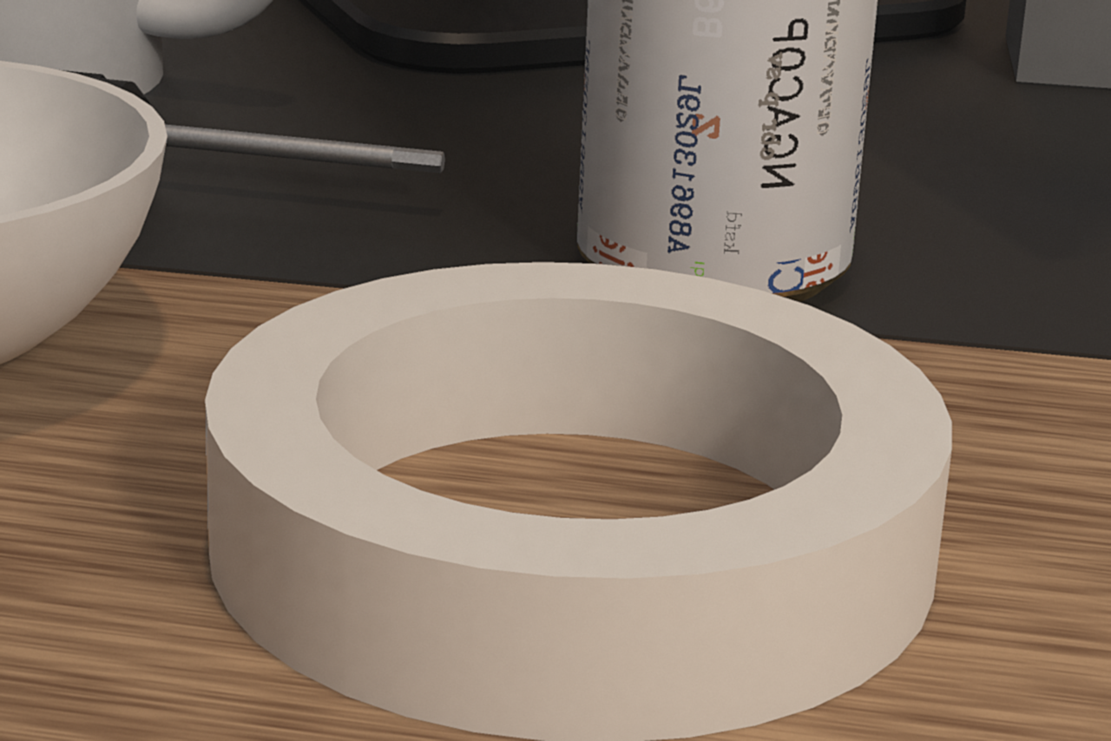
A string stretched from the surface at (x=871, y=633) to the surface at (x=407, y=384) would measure 92 millimeters.
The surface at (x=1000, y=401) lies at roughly 399 millimeters from the camera.
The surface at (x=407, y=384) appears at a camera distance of 364 millimeters.
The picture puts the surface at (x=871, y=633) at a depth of 310 millimeters.
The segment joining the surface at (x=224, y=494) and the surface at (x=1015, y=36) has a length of 329 millimeters.
